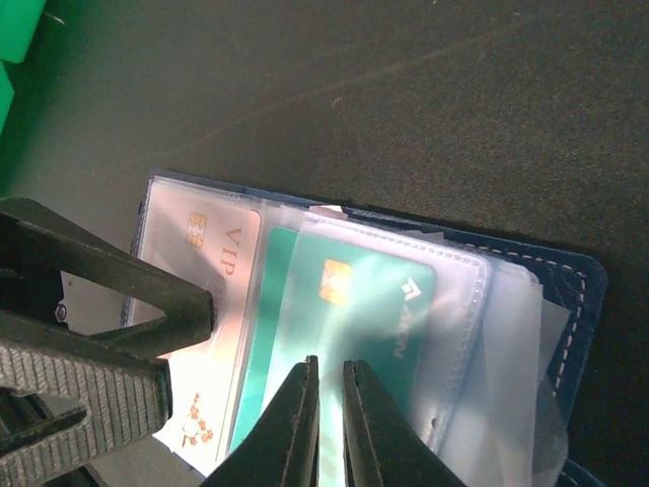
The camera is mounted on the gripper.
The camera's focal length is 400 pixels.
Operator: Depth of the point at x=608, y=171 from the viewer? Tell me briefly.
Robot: 77 mm from the camera.
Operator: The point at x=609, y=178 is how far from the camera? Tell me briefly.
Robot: Somewhere near 77 mm.
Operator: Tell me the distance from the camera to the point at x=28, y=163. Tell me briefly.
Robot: 250 mm, roughly.
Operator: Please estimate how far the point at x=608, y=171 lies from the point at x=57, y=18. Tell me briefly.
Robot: I'd say 286 mm.
